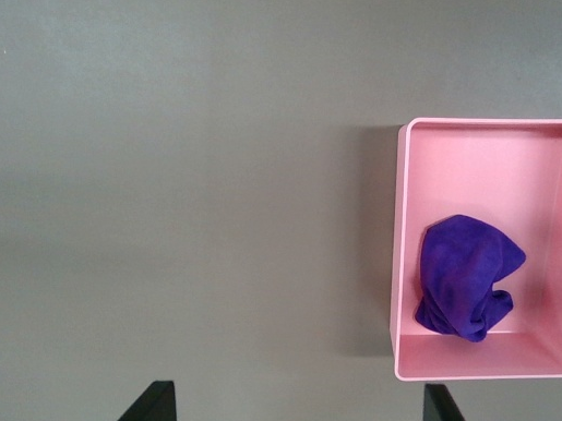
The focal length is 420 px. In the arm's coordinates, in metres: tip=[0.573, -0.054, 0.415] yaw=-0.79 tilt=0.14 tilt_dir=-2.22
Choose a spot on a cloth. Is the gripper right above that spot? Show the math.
Cloth: at (468, 254)
Spot straight below the gripper: (315, 204)
Error right in the picture ≈ 0.202 m
Error up in the picture ≈ -0.062 m
Picture right, in the arm's axes = (cos(yaw), sin(yaw)) = (cos(-0.79), sin(-0.79)) = (0.704, -0.710)
Picture up, in the arm's axes = (-sin(yaw), cos(yaw)) = (0.710, 0.704)
Move = error right × picture right + error up × picture up = 0.202 × (0.704, -0.710) + (-0.062) × (0.710, 0.704) = (0.098, -0.187) m
Target = tip + move = (0.573, -0.054) + (0.098, -0.187) = (0.671, -0.241) m
Length of the move = √(0.098² + (-0.187)²) = 0.211 m
Lined up (within 0.02 m)? 0.211 ≥ 0.02, so no
